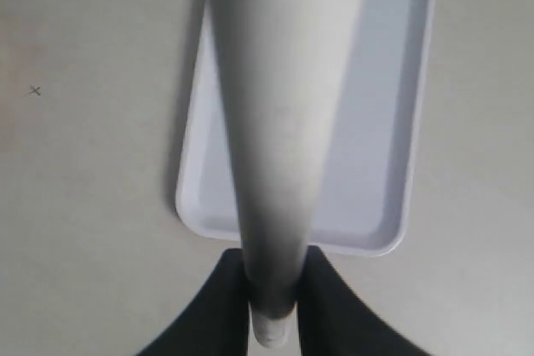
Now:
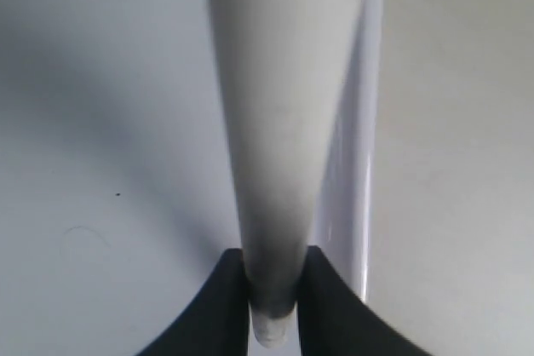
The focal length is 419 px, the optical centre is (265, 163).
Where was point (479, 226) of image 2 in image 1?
[469, 135]
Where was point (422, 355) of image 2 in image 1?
on the gripper
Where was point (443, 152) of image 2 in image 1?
[456, 96]
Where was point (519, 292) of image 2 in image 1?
[486, 173]
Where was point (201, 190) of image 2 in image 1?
[349, 91]
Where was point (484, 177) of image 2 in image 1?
[473, 111]
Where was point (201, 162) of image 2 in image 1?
[352, 78]
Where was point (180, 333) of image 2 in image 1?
on the gripper
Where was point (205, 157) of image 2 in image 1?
[354, 77]
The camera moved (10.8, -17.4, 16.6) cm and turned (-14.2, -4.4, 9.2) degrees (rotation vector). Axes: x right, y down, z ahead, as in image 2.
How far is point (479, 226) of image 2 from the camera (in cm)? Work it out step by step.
Match in image 1: (469, 135)
Lens distortion: small
Corrected for the turn = (469, 135) rotated by (14.2, 4.4, -9.2) degrees = (508, -16)
Disparity in y = -16 - 226 = -242 px
Pixels from centre = -16 - 163 = -179 px
Depth = (focal length × move down - pixels from centre × move ahead) / disparity = (419 × (-17.4) - (-179) × 16.6) / (-242) = (-7290.6 - (-2971.4)) / (-242) = -4319.2 / (-242) = 17.8 cm
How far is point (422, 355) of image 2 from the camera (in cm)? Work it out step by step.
Match in image 1: it moves with the camera, so can't triangulate
Depth by eye ≈ 6.7 cm
